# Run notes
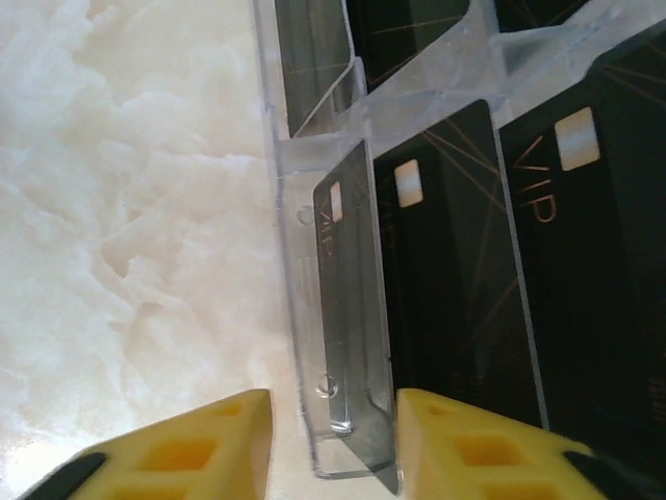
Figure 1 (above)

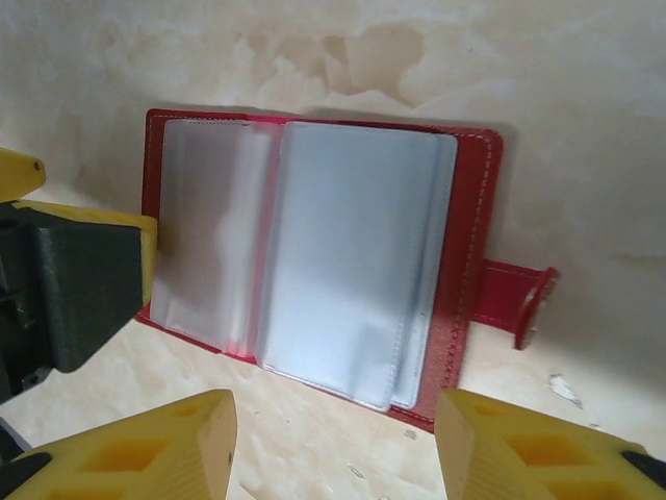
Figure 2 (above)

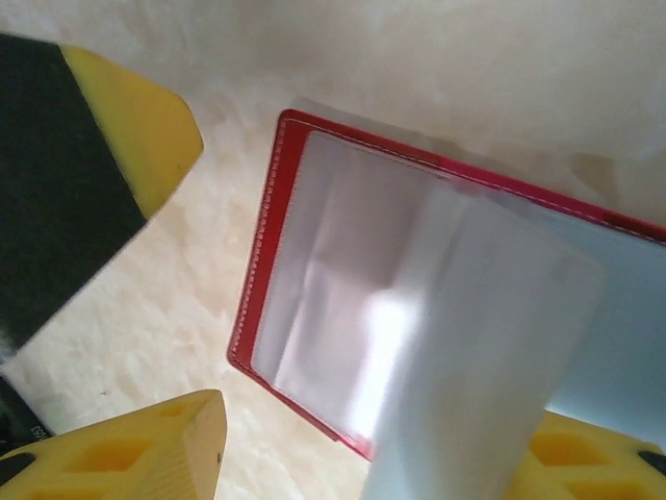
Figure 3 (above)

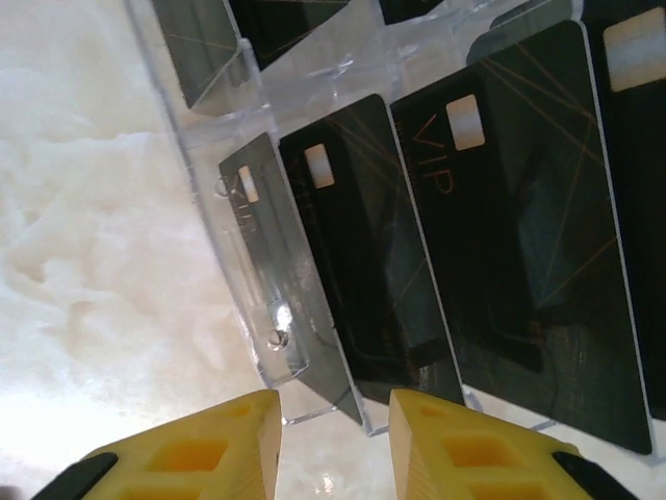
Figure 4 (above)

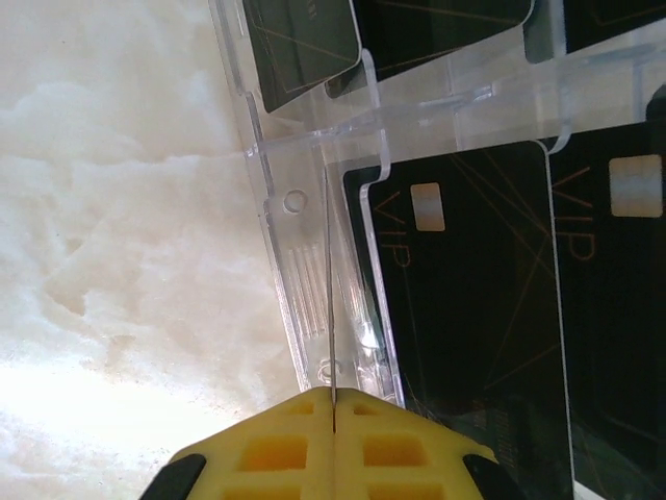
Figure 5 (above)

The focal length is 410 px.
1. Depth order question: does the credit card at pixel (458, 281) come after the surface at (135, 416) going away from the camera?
Nope.
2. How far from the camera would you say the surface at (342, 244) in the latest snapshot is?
11.9 cm.
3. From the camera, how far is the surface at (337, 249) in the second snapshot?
15.6 cm.
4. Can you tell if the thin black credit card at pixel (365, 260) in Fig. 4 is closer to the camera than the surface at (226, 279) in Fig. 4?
Yep.
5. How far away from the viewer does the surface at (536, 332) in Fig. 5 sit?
7.3 cm.
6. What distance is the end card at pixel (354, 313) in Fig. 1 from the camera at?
10.7 cm.
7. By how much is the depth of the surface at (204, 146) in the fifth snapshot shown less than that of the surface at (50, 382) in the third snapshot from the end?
16.7 cm.
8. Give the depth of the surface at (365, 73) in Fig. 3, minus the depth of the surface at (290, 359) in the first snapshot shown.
-2.2 cm.
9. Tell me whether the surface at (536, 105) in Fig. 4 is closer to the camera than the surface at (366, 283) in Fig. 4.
Yep.
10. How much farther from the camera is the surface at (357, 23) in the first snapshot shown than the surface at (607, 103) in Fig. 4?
3.7 cm.
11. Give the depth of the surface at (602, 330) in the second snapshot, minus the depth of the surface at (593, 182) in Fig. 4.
5.1 cm.
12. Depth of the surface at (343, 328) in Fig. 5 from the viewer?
12.7 cm.
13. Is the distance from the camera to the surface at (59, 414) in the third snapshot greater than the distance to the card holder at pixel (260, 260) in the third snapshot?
Yep.
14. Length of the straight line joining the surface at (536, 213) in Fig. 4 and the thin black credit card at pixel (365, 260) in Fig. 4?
4.1 cm.
